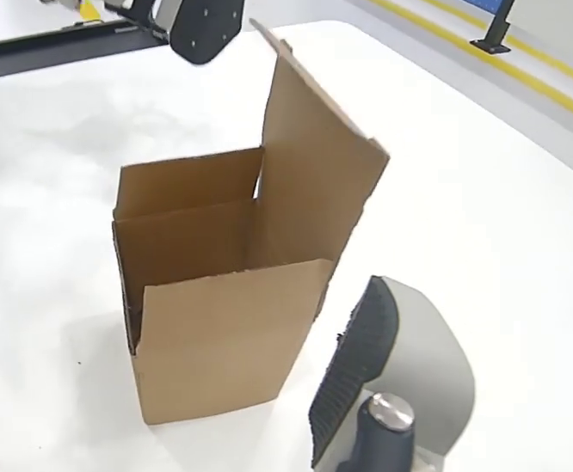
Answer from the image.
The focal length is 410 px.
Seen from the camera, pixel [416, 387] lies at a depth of 8.5 centimeters.
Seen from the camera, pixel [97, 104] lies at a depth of 42.5 centimeters.
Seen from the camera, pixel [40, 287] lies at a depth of 25.9 centimeters.
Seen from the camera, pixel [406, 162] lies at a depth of 42.6 centimeters.
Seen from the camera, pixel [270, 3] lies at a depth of 240.6 centimeters.
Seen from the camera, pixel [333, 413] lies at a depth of 9.2 centimeters.
